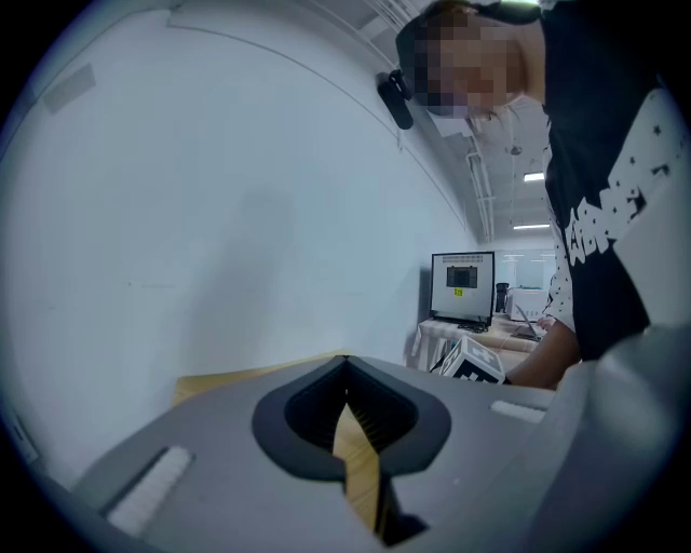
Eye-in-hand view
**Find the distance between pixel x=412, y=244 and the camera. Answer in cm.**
~112.3 cm

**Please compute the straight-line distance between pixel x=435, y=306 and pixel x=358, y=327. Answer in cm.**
~66.5 cm

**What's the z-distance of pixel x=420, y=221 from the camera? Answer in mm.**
~1232 mm

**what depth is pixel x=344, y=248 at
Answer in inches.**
~26.8 in

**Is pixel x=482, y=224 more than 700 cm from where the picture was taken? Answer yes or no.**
No

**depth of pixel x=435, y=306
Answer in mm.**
~1069 mm

